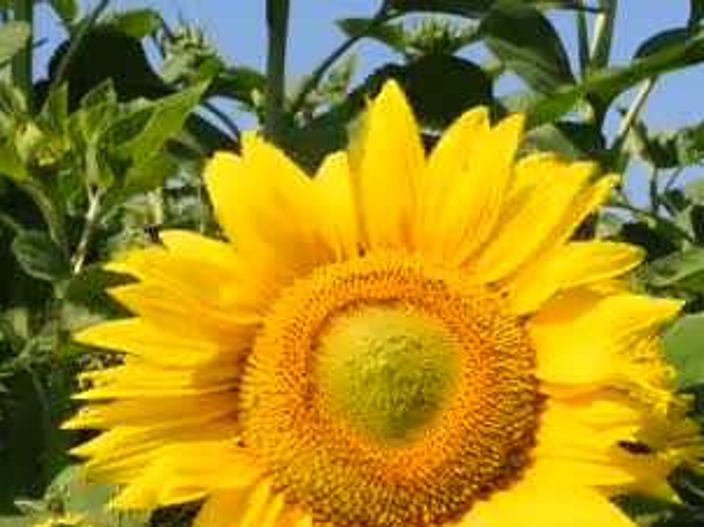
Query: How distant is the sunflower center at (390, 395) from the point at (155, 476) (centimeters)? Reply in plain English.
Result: The distance of the point at (155, 476) from the sunflower center at (390, 395) is about 10 centimeters.
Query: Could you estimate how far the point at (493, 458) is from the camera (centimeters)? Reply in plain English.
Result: The camera sees the point at (493, 458) at a depth of 145 centimeters.
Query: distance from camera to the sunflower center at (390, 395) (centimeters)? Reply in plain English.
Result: Relative to the camera, the sunflower center at (390, 395) sits at a depth of 145 centimeters.
